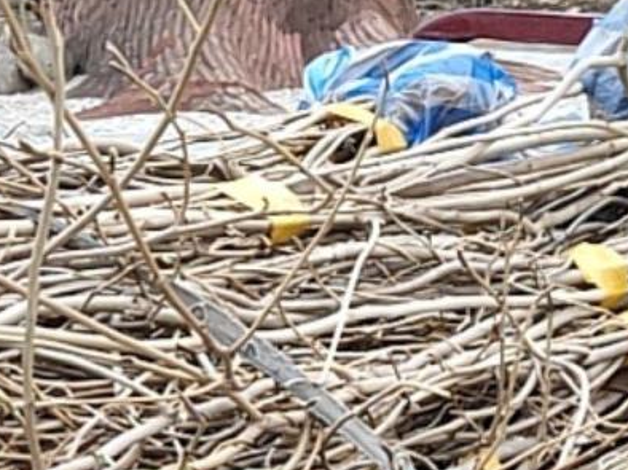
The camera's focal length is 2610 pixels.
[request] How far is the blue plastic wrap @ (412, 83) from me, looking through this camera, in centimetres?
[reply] Roughly 373.9 centimetres.
